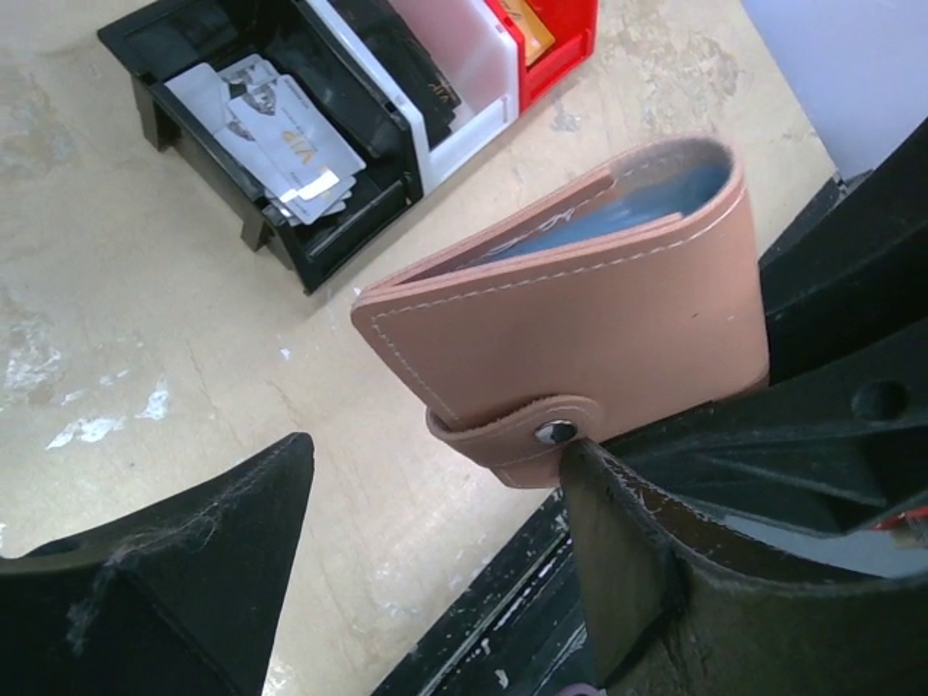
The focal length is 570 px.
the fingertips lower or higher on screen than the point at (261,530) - higher
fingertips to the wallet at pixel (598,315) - 7 cm
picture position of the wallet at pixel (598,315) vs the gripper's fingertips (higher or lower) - higher
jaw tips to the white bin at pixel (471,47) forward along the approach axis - 40 cm
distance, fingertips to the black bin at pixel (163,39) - 34 cm
